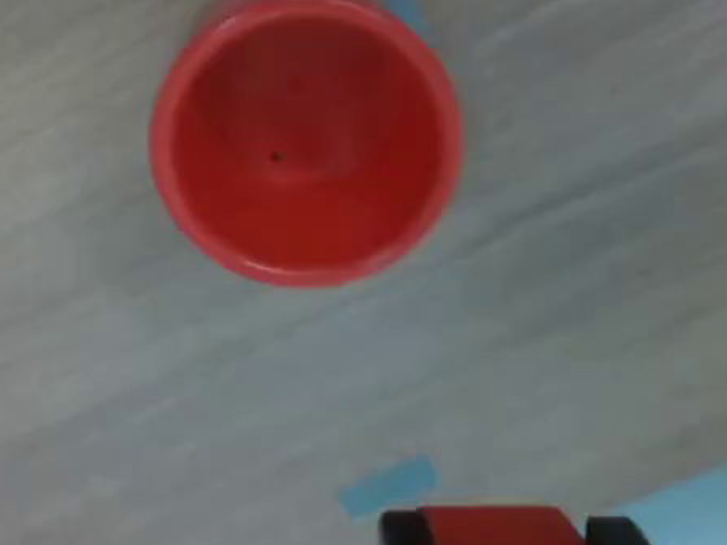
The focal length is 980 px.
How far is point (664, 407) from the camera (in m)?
0.450
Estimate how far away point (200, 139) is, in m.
0.345
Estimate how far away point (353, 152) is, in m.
0.370
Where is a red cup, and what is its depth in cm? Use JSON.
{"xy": [307, 116], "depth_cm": 36.5}
